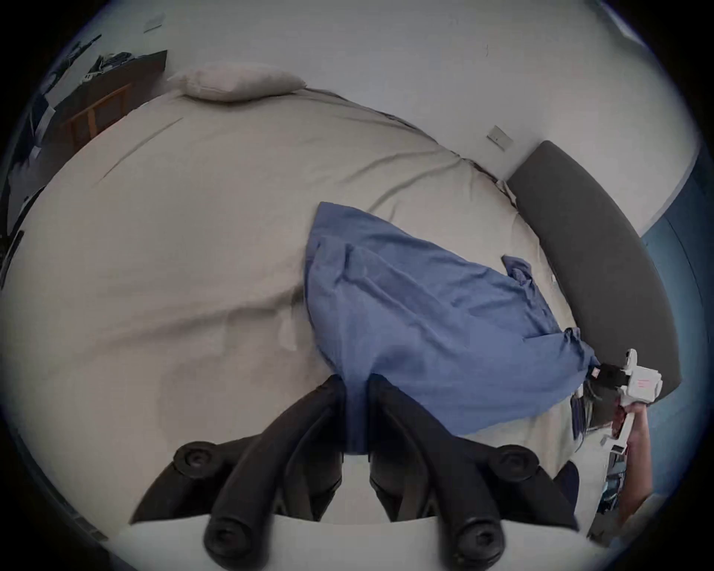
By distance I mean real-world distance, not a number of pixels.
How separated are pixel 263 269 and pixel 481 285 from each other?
362mm

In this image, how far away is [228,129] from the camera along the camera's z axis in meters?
0.343

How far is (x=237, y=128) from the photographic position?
0.356 m

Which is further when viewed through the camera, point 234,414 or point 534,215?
point 534,215

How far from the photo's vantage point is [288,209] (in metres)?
0.281

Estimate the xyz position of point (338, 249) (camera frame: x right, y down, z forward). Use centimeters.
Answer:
(-2.2, -4.4, 24.6)

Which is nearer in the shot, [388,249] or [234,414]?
[234,414]

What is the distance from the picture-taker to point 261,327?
192 millimetres

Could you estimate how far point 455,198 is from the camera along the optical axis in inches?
21.77

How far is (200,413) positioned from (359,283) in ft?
0.677

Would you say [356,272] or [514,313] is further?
[514,313]

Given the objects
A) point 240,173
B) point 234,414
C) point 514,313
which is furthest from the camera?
point 514,313

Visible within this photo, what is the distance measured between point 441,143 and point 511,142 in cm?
47.2

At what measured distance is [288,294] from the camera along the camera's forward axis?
0.220m

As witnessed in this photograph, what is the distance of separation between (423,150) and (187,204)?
2.688ft

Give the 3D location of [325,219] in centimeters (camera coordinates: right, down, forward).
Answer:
(-4.6, -9.6, 28.8)

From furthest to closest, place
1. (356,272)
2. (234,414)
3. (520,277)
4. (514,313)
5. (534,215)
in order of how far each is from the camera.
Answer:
(534,215) > (520,277) > (514,313) > (356,272) > (234,414)

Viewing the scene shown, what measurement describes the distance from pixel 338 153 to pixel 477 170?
3.330 feet

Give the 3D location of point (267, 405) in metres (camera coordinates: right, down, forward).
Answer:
(-0.080, 0.106, 0.158)

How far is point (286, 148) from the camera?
364 millimetres

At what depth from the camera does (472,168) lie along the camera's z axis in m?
0.952

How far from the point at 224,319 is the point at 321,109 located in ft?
2.593

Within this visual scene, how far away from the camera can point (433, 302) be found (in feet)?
0.865
